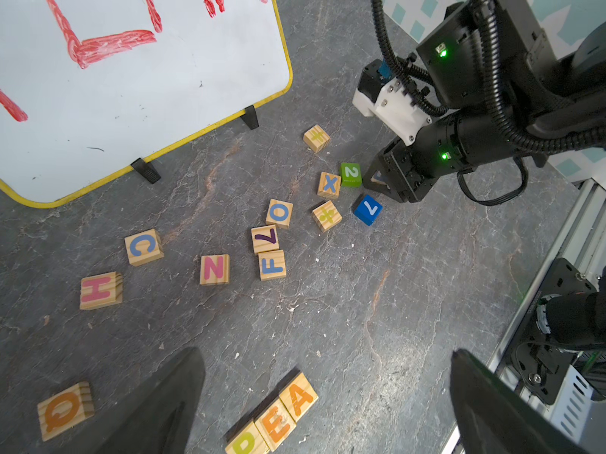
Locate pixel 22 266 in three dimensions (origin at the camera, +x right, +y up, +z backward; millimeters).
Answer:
(-289, -38, -291)

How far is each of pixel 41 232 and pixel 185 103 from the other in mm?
205

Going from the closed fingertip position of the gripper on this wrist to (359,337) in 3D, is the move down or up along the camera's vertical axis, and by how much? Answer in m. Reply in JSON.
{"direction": "down", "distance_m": 0.076}

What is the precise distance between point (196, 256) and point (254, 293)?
0.081 metres

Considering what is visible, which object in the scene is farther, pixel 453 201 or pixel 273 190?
pixel 453 201

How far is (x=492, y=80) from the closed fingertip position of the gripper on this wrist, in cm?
20.1

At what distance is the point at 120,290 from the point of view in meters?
0.289

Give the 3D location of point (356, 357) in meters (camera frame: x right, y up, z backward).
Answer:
(0.064, -0.143, -0.297)

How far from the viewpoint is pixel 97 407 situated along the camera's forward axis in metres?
0.259

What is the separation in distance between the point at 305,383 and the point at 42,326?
26.5cm

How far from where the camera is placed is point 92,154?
290 millimetres

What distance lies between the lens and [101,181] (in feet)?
1.000

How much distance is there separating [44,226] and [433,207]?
1.622 feet

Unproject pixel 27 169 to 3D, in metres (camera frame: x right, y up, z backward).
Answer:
(-0.263, 0.052, -0.267)

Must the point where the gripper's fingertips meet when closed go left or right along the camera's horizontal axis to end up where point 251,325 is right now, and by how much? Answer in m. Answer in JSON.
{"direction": "left", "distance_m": 0.065}

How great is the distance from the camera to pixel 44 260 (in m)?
0.295

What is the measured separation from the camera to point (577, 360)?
32.8 cm

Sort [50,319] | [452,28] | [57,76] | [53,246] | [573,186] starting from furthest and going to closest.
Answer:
[573,186] > [53,246] > [50,319] > [57,76] > [452,28]

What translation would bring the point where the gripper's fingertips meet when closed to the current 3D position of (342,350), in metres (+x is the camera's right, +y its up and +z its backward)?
(0.039, -0.087, -0.202)

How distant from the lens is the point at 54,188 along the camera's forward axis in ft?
0.932

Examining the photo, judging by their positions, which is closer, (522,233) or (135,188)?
(135,188)

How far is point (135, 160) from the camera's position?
314 mm

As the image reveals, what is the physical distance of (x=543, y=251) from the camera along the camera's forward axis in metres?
0.381

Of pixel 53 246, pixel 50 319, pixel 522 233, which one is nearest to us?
pixel 50 319

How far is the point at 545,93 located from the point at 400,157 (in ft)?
0.422

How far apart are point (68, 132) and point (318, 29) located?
0.435m

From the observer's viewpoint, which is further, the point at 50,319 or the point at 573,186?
the point at 573,186
